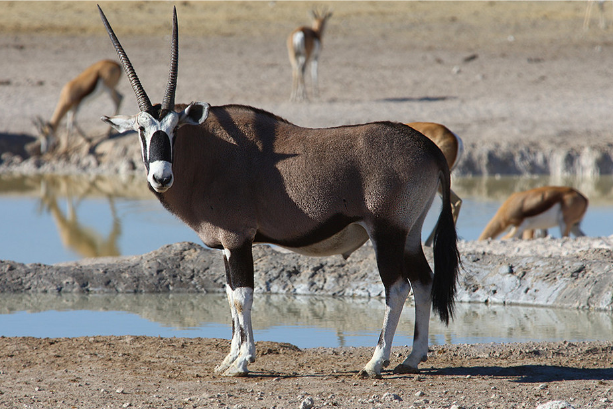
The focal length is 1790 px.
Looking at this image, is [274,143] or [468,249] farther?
[468,249]

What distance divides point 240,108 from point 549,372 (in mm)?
2640

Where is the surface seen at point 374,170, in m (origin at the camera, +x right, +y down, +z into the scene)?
(0.41, -0.21, 10.88)

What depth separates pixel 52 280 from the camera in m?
17.0

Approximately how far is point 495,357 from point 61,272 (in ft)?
19.6

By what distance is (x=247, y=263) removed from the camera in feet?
36.8

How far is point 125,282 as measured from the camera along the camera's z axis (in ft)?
55.8

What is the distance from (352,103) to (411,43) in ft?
40.9

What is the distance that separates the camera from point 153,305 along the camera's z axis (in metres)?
16.4

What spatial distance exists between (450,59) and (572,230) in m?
23.9

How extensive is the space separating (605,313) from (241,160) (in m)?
5.33

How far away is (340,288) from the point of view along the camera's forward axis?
1697 cm

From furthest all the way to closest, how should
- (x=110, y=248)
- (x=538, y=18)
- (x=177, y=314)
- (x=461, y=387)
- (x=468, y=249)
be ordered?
(x=538, y=18)
(x=110, y=248)
(x=468, y=249)
(x=177, y=314)
(x=461, y=387)

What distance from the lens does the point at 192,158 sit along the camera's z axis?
1135 cm

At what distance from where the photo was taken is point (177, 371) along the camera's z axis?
38.1 feet

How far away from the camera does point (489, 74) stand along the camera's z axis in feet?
154

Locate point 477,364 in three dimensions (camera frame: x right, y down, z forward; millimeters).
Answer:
(1140, 1071, 11942)

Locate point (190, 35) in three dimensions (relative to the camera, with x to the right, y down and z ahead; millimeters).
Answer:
(-3568, -5184, 54804)

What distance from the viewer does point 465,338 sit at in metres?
14.3

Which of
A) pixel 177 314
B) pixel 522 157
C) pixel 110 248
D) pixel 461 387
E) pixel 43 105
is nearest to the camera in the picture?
pixel 461 387

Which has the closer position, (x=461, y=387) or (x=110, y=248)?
(x=461, y=387)

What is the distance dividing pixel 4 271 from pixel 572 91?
28.2 m

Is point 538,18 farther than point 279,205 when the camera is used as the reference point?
Yes
